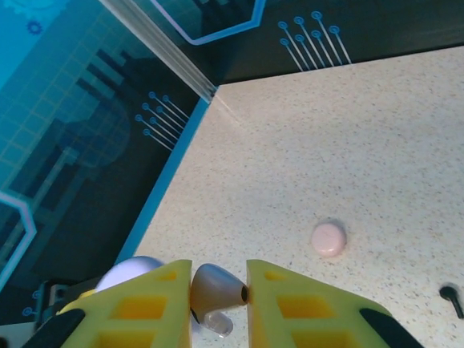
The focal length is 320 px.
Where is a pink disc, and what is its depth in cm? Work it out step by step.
Location: (328, 237)
Opposite edges: (321, 254), (336, 224)
Apparent size = sqrt((336 - 321)**2 + (254 - 224)**2) = 34 px
Real size ~ 4.7 cm
Depth = focal length * real size / apparent size = 320 * 4.7 / 34 = 44.2 cm
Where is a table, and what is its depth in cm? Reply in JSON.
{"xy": [374, 147], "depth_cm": 49.5}
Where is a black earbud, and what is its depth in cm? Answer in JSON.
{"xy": [452, 298], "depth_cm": 33.6}
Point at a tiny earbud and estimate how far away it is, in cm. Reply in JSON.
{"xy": [215, 293], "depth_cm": 8.9}
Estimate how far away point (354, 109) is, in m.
0.559
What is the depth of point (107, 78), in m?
0.751
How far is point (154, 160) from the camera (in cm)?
85.3
